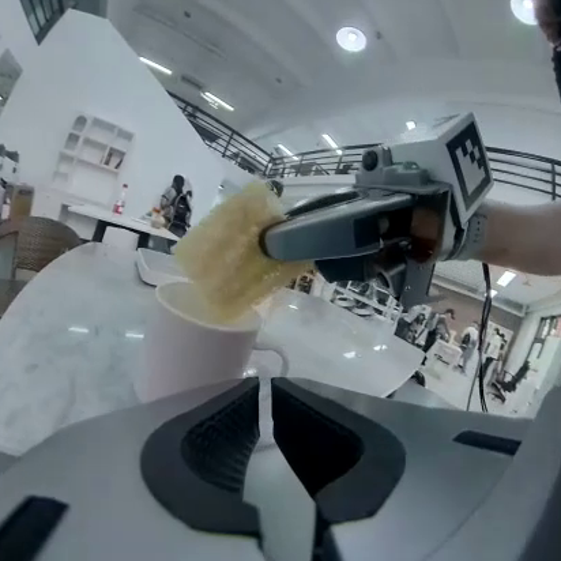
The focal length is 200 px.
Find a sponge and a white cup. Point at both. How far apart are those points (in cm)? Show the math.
Sponge: at (232, 243), depth ≈ 12.4 cm
White cup: at (189, 351), depth ≈ 12.4 cm
Offset in the image plane ≈ 7.5 cm
Depth offset = 12.4 - 12.4 = 0.0 cm
Distance = √(offset in the image plane² + depth offset²) = √(7.5² + 0.0²) = 7.5 cm
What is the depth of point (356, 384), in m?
0.299
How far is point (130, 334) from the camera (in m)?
0.209
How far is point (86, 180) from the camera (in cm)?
212.1
